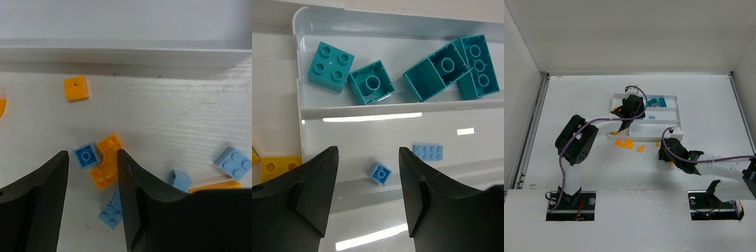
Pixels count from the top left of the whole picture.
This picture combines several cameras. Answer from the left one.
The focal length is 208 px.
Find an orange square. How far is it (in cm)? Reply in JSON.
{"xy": [76, 87], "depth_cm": 15.5}
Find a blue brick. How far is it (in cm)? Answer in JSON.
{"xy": [86, 156], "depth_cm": 16.0}
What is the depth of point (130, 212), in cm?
8.3
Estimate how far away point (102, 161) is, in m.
0.160
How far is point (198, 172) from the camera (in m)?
0.148
